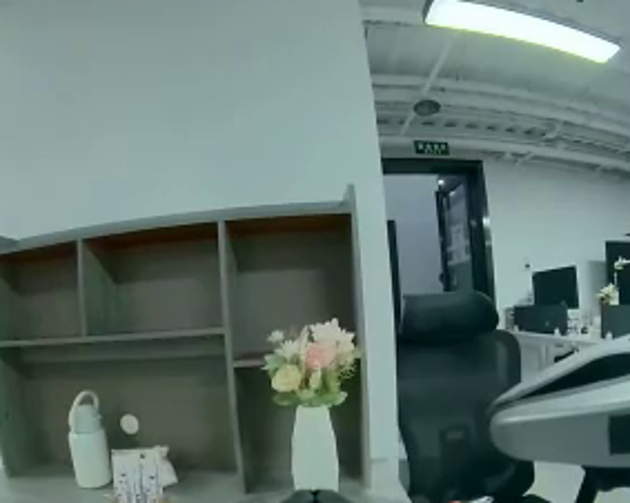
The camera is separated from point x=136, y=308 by 715 mm.
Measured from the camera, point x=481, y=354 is 1003 mm away.
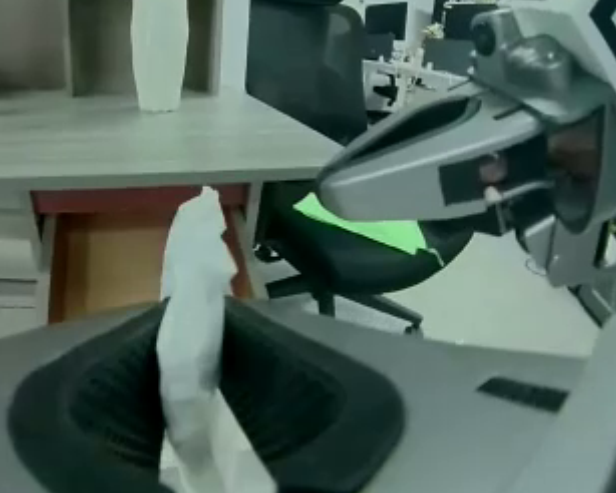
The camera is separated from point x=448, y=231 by 751 mm.
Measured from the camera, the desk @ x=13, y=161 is 149 mm away.
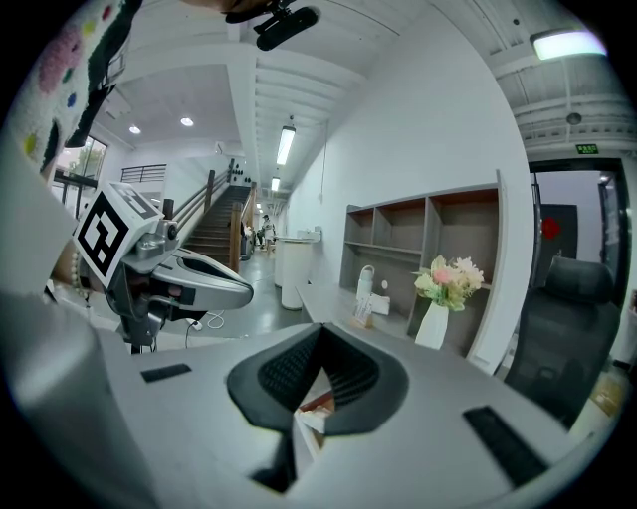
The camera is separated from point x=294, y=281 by 1505 mm.
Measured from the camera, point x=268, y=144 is 2599 mm away.
